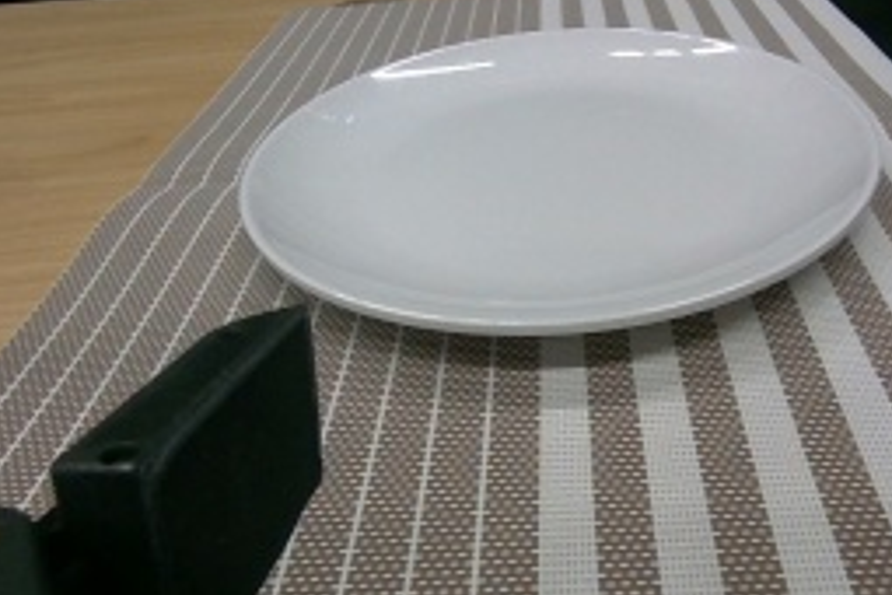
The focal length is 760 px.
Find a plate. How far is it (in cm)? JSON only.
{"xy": [557, 173], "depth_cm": 25.6}
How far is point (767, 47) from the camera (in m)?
0.346
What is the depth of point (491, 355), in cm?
19.2
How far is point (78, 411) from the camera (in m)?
0.190
